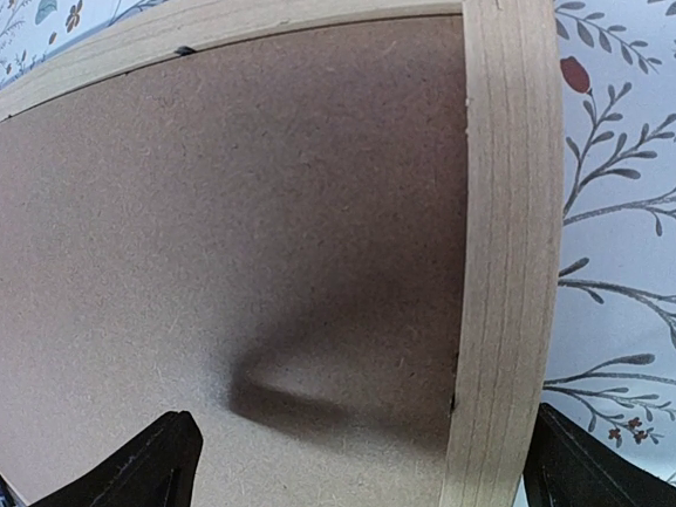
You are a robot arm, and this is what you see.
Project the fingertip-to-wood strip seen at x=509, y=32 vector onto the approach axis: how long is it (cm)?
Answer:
2.3
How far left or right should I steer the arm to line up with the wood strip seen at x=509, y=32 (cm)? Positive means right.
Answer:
3.3
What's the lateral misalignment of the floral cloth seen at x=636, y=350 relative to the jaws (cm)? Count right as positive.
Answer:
7.3
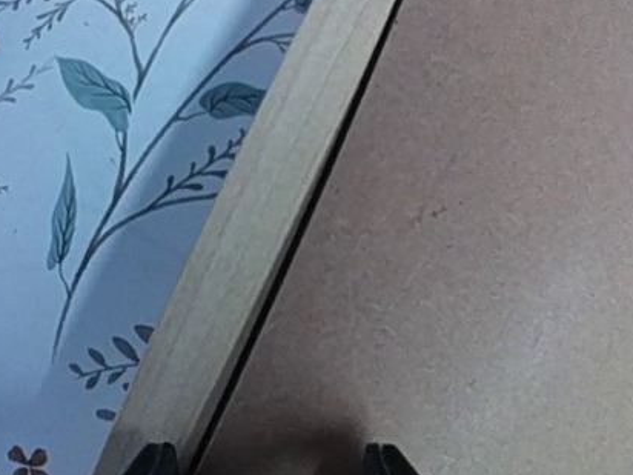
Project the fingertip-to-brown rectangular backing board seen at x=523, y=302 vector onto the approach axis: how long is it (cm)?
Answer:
3.5
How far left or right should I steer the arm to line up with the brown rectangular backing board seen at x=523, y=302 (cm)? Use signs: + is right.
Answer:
6.2
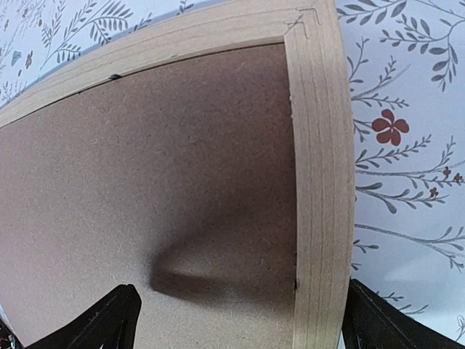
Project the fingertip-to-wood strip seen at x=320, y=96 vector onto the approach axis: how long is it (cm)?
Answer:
1.7
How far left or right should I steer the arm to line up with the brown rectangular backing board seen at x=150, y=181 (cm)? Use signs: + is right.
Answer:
-3.7
